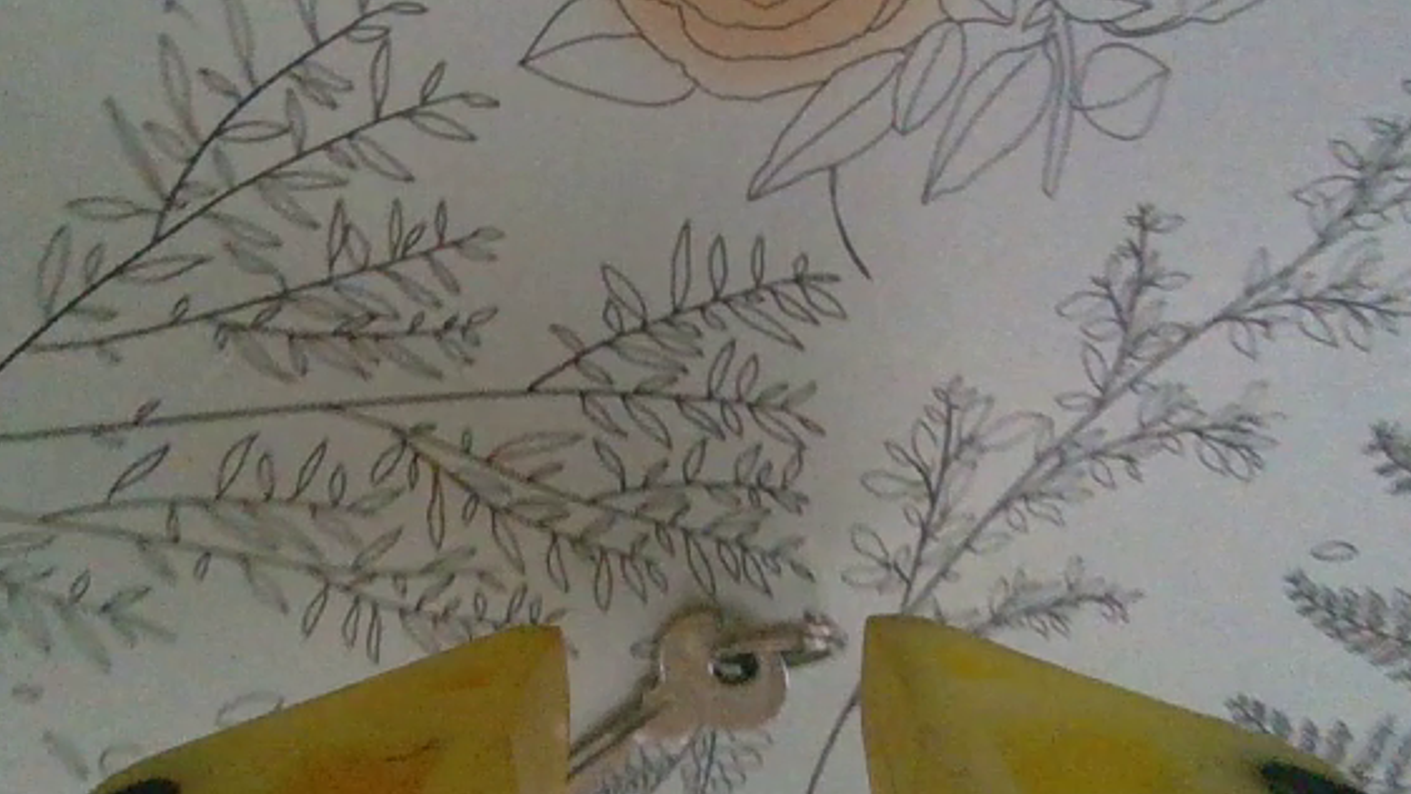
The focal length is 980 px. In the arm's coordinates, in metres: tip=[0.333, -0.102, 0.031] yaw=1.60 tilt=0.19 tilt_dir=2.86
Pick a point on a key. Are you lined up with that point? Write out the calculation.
Key: pixel (699, 689)
Spot straight below the gripper: (707, 581)
Gap right in the image ≈ 0.000 m
Gap up in the image ≈ -0.014 m
Image right, in the arm's axes = (cos(yaw), sin(yaw)) = (cos(1.60), sin(1.60)) = (-0.029, 1.000)
Image up, in the arm's axes = (-sin(yaw), cos(yaw)) = (-1.000, -0.029)
Move = gap right · image right + gap up · image up = 0.000 · (-0.029, 1.000) + (-0.014) · (-1.000, -0.029) = (0.014, 0.000) m
New position = tip + move = (0.333, -0.102) + (0.014, 0.000) = (0.347, -0.102) m
Length of the move = √(0.014² + 0.000²) = 0.014 m
Lined up (within 0.02 m)? 0.014 < 0.02, so yes
